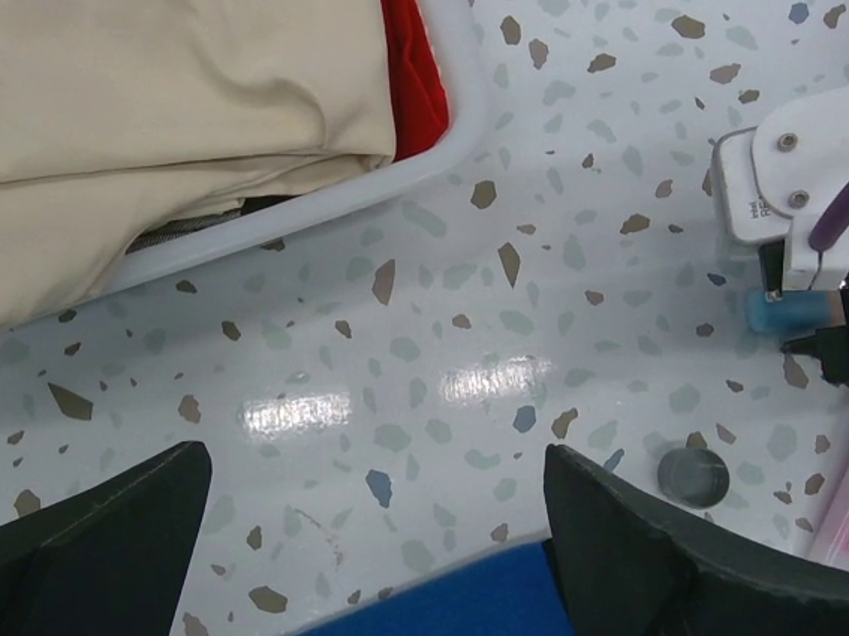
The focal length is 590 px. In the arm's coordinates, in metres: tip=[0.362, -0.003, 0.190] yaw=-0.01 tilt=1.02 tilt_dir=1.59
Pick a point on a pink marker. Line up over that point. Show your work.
Pink marker: at (843, 539)
Going straight down, the gripper lands at: (400, 458)
Offset right in the picture ≈ 0.232 m
Offset up in the picture ≈ -0.043 m
Picture right, in the arm's axes = (cos(yaw), sin(yaw)) = (cos(-0.01), sin(-0.01)) = (1.000, -0.010)
Picture up, in the arm's axes = (-sin(yaw), cos(yaw)) = (0.010, 1.000)
Move = offset right · picture right + offset up · picture up = 0.232 · (1.000, -0.010) + (-0.043) · (0.010, 1.000) = (0.232, -0.045) m
Goal = tip + move = (0.362, -0.003) + (0.232, -0.045) = (0.594, -0.048) m
Distance to move = √(0.232² + (-0.045)²) = 0.236 m
Lined up already (within 0.02 m)? 0.236 ≥ 0.02, so no
